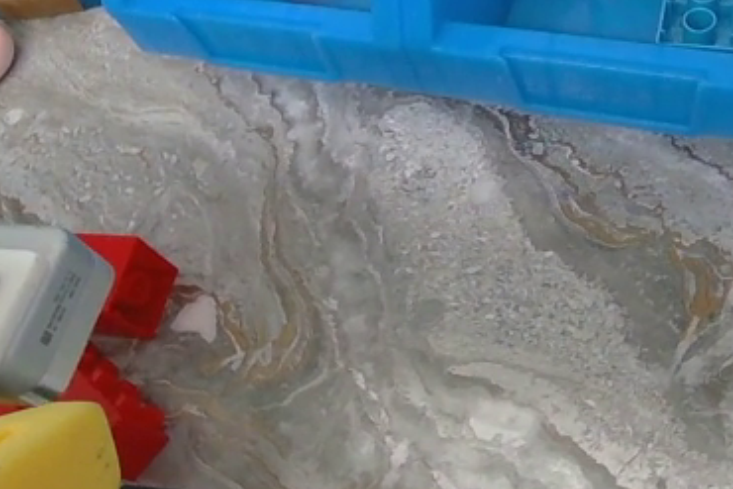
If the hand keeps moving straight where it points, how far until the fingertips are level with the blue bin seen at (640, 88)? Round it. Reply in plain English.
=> Along where the gripper points, the separation between its tips and the blue bin seen at (640, 88) is 19 centimetres.
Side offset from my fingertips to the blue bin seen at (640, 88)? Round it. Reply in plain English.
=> To line the gripper up with the blue bin seen at (640, 88), it needs to move 6 centimetres right.
